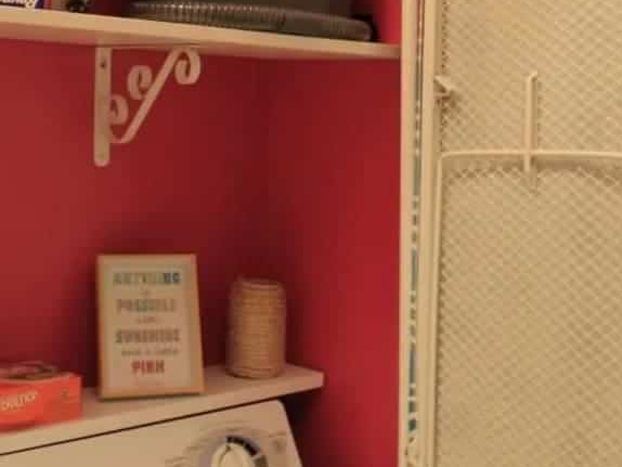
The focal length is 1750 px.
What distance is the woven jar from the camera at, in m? around 2.70 m
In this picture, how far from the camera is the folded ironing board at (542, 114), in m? around 2.44 m
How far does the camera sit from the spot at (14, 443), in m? around 2.34 m
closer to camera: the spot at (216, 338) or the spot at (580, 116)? the spot at (580, 116)
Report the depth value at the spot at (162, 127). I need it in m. around 2.73 m
